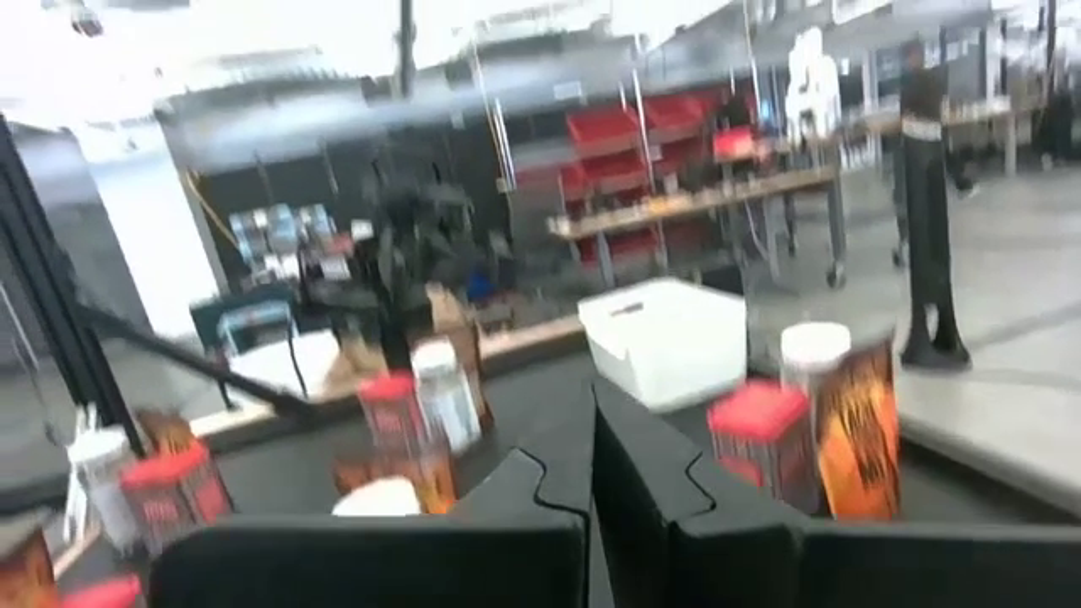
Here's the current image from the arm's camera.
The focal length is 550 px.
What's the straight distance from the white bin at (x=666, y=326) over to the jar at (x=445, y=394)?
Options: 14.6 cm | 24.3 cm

24.3 cm

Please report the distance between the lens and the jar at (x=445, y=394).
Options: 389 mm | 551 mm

551 mm

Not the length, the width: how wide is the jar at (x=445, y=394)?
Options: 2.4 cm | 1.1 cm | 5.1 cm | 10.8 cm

5.1 cm

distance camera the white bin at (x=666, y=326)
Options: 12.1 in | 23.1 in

23.1 in

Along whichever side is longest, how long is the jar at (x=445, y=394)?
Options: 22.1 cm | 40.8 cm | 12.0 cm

12.0 cm

